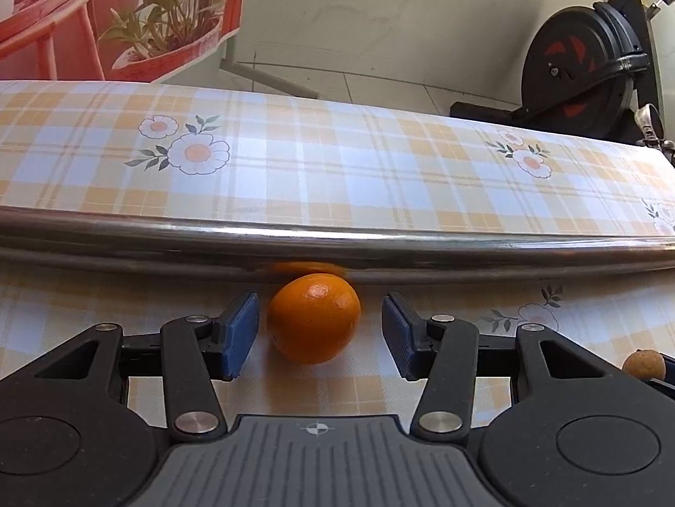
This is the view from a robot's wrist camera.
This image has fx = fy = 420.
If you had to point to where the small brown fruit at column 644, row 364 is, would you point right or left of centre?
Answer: right
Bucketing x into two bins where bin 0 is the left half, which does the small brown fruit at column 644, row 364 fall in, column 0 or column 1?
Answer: column 1
